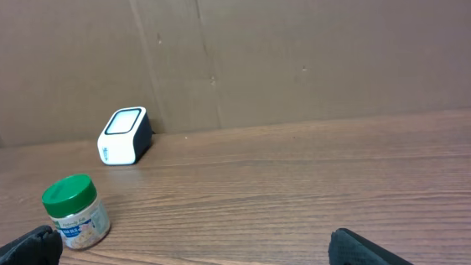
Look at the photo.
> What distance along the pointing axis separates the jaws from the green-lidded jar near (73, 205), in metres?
roughly 0.207 metres
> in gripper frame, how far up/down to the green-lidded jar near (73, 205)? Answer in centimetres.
down 14.6 centimetres
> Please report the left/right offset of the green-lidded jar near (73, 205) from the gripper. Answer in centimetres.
left 16.3 centimetres
